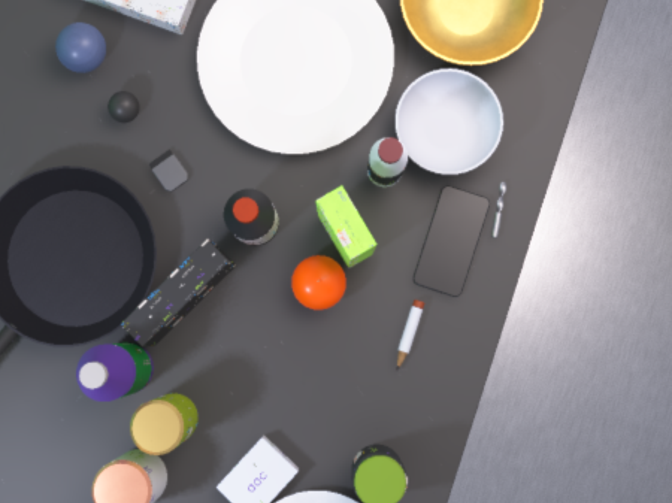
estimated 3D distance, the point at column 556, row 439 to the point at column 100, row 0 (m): 1.4
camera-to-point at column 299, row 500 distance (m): 1.2
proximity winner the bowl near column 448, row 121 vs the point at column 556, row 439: bowl near column 448, row 121
